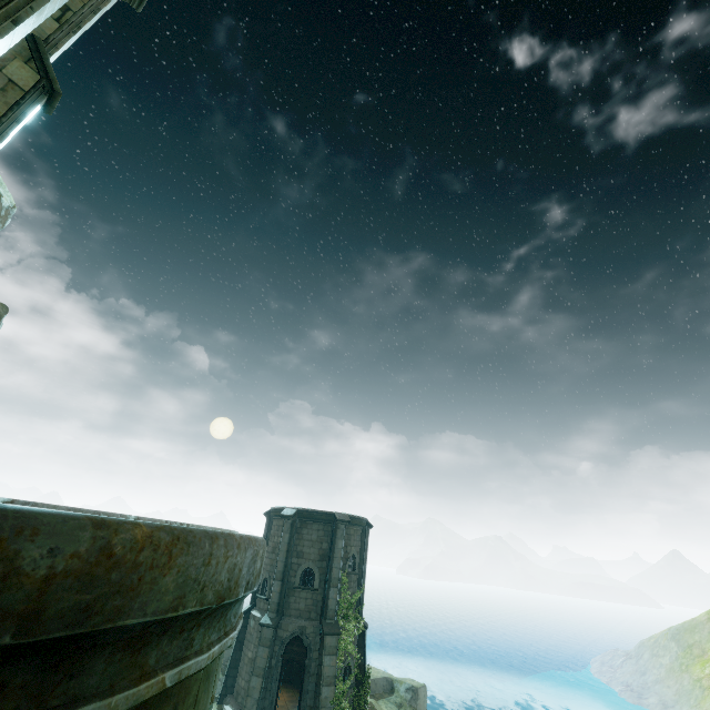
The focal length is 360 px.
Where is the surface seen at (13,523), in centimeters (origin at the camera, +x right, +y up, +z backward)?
(-81, -40, -85)

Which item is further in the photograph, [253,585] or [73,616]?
[253,585]

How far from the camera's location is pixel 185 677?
56.0 inches

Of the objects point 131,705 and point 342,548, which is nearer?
point 131,705

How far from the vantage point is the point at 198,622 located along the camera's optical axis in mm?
1504

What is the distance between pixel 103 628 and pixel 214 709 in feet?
88.2

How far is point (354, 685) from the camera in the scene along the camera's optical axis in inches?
779

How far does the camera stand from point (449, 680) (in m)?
66.1

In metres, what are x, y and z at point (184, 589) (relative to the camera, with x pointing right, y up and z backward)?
(-0.62, -0.85, -1.29)

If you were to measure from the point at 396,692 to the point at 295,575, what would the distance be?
12.4m

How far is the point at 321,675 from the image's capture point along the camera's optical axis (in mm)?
18141

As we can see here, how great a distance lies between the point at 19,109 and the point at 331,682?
83.7 ft

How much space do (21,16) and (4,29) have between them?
41cm

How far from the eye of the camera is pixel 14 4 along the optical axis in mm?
4828

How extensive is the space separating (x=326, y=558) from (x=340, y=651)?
4528mm

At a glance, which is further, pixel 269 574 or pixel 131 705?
pixel 269 574

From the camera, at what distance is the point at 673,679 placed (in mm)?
44125

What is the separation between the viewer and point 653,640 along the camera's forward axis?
51.3 metres

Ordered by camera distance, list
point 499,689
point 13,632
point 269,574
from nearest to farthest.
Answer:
point 13,632, point 269,574, point 499,689

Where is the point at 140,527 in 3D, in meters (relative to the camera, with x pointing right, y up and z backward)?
(-0.70, -0.56, -1.15)

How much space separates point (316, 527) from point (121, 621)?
2320 cm

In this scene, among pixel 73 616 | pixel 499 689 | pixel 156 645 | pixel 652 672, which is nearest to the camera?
pixel 73 616

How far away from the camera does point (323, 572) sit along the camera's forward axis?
20.9 meters
